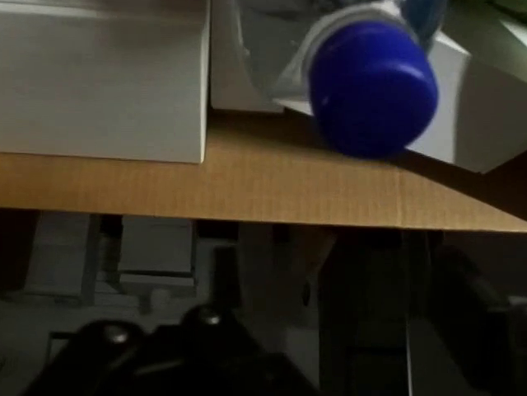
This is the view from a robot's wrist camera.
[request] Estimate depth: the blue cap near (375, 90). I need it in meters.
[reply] 0.140 m
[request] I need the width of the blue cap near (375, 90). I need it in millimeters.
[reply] 29 mm
